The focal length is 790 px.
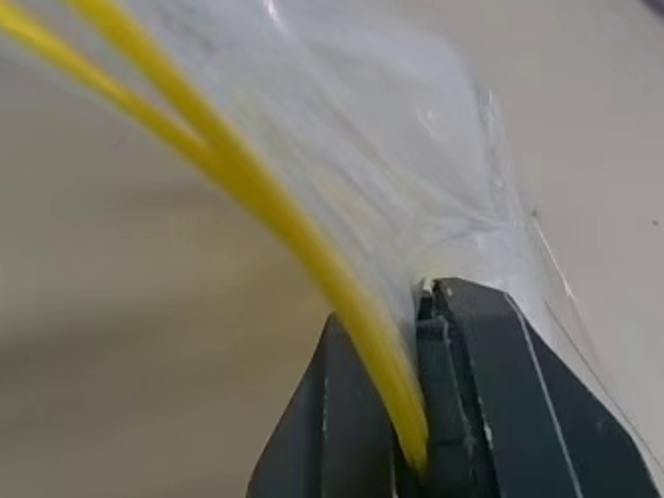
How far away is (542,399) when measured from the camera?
0.068 m

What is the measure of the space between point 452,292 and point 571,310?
0.507 feet

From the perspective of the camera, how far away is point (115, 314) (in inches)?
5.42

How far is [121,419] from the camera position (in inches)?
5.08

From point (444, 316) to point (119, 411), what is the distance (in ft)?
0.233

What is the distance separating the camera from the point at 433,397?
0.228 ft

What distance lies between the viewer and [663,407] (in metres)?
0.230

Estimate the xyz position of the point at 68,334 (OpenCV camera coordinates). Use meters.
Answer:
(-0.044, 0.014, 0.132)

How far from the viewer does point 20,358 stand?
12.6 centimetres

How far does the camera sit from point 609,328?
0.773 feet

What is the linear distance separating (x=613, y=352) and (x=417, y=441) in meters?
0.181

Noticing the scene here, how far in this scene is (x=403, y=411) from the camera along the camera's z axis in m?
0.067

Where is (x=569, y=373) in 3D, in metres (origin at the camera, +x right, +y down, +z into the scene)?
(0.022, 0.011, 0.071)

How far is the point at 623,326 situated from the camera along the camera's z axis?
241 millimetres

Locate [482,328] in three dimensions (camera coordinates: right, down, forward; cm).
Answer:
(1.5, 0.8, 7.6)

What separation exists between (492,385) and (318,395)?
1.6 cm
